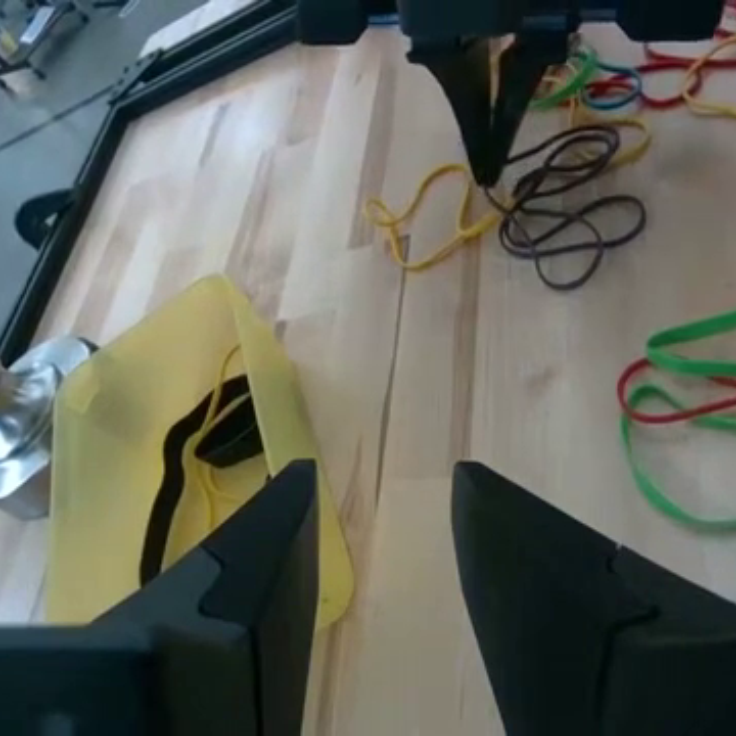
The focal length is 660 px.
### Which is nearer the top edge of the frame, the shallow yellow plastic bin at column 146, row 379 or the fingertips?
The shallow yellow plastic bin at column 146, row 379

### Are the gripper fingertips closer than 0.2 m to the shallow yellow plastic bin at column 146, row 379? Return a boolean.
False

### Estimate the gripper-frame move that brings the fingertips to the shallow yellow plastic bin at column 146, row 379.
Left by 0.119 m, down by 0.082 m, forward by 0.272 m

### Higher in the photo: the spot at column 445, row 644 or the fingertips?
The fingertips

